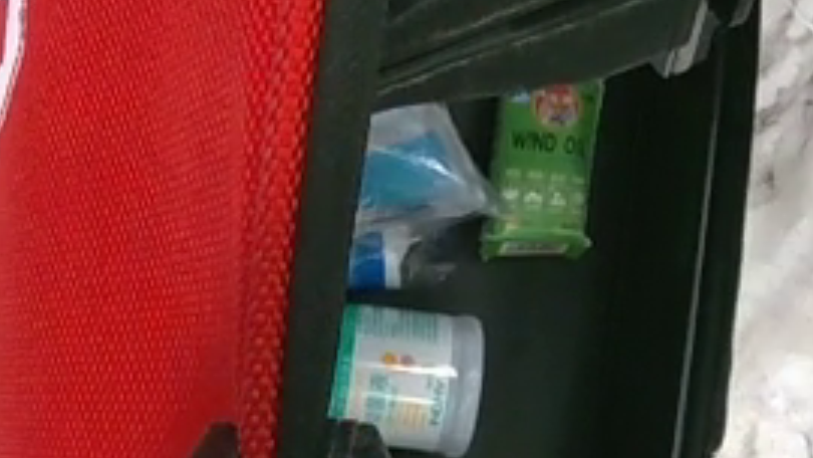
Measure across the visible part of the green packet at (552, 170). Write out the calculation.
Actual size ≈ 3.2 cm
Endpoints: (492, 165), (588, 174)
Size in pixels = √((588 − 492)² + (174 − 165)²) = 96 px
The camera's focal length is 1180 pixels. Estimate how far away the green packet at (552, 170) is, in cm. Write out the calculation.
Depth = focal length × actual size / size in pixels = 1180 × 3.2 / 96 = 39.3 cm
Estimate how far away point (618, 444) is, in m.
0.372
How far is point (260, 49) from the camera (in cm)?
13.4
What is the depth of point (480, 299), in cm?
40.0
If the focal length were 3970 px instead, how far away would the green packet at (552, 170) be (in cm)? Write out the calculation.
Depth = focal length × actual size / size in pixels = 3970 × 3.2 / 96 = 132.3 cm
